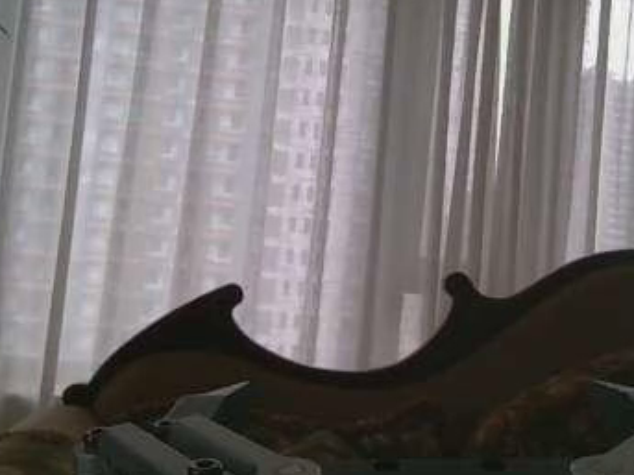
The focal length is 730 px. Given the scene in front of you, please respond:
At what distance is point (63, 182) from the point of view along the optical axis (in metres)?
2.226

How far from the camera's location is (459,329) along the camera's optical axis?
1738mm

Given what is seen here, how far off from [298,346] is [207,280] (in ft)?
1.123

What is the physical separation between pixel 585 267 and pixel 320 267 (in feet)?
2.730

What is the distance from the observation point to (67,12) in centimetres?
223.8

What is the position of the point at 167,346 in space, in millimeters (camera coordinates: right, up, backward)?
(-331, -242, -1662)

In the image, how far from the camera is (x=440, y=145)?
2.325 metres

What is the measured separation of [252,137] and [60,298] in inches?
29.13

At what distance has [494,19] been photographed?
2356 millimetres

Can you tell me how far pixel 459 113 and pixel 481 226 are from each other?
37.4cm

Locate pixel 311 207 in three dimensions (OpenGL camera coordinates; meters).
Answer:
(-0.015, 0.094, -2.279)

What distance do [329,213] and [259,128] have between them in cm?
34.0

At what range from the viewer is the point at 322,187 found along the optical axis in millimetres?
2284

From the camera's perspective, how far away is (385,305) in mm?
2290

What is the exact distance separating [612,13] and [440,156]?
0.797 meters

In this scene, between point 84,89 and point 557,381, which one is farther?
point 84,89

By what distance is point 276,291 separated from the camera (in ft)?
7.428

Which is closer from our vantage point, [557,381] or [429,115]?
[557,381]

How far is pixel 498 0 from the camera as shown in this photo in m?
2.361

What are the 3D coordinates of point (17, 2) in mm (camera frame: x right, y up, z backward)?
(-885, 699, -2230)

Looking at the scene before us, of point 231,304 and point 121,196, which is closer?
point 231,304
